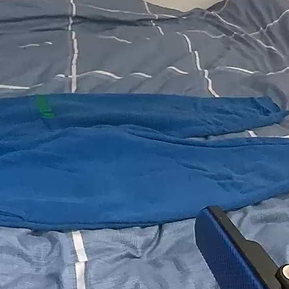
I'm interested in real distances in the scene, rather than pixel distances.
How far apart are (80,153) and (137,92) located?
0.244 metres

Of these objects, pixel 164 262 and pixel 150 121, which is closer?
pixel 164 262

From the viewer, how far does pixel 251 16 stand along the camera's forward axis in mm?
1141

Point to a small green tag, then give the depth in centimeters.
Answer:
(45,106), 50.3 centimeters

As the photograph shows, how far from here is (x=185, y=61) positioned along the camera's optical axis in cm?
74.3

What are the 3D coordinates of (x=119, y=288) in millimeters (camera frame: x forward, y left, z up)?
(245, 16, -123)

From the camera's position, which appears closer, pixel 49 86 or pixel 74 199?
pixel 74 199

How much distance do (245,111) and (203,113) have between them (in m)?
0.096

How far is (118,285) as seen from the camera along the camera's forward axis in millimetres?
248

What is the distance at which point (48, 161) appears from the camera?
378 mm

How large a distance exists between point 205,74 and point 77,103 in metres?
0.329

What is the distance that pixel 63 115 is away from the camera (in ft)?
1.628

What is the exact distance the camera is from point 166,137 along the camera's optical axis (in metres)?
0.468

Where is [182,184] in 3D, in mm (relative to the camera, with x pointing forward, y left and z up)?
(388, -49, -50)

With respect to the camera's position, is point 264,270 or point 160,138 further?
point 160,138

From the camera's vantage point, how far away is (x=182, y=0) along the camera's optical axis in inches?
52.56

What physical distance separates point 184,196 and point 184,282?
0.419ft

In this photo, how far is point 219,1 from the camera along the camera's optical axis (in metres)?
1.378
